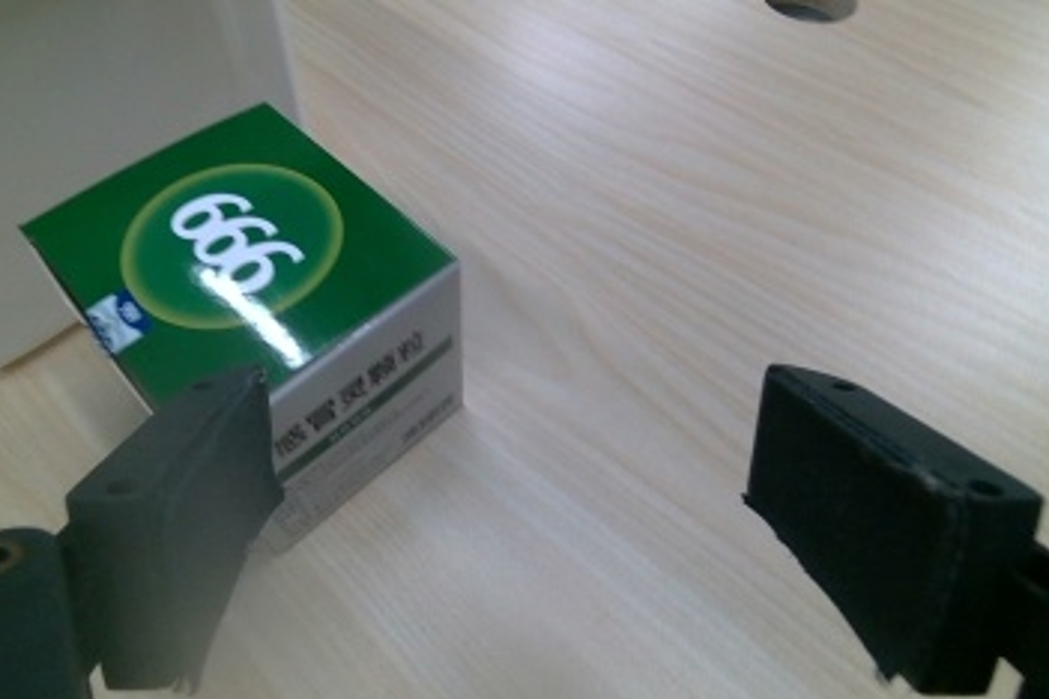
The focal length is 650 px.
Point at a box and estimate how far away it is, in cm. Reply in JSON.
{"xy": [231, 258], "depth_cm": 15.5}
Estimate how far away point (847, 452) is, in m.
0.08
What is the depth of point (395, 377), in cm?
16.9
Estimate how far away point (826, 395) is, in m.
0.08
